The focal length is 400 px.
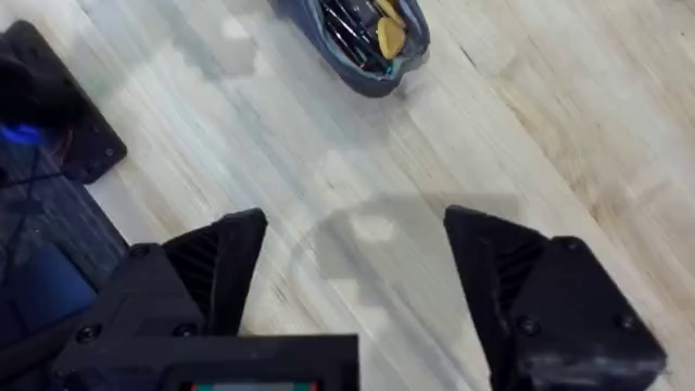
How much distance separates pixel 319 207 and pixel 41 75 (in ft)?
1.098

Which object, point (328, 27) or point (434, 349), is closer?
point (328, 27)

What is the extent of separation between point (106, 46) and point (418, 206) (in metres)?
0.414

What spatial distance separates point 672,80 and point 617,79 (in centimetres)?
5.8

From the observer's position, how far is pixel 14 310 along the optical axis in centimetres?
140.6

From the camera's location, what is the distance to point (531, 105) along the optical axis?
44.0cm

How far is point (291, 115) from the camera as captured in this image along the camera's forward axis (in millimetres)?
459

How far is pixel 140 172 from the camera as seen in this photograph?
0.474 metres

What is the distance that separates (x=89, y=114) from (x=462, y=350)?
51.3 cm

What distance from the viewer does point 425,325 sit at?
457 millimetres

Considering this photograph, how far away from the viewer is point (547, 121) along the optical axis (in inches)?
17.29

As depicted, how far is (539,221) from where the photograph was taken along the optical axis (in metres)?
0.444

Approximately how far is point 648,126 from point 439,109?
227 mm

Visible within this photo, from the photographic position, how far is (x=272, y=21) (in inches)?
17.99

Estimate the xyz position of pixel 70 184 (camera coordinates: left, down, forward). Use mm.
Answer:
(1000, -20, 1406)

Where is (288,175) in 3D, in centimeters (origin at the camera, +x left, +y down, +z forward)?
(7.4, -1.7, 46.2)

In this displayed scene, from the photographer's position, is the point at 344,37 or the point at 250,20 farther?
the point at 250,20

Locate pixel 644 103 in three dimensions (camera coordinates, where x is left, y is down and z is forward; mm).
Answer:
(-318, -94, 431)

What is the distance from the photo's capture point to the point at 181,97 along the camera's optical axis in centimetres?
46.7

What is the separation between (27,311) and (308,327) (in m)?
1.466

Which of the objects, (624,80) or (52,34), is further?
(52,34)
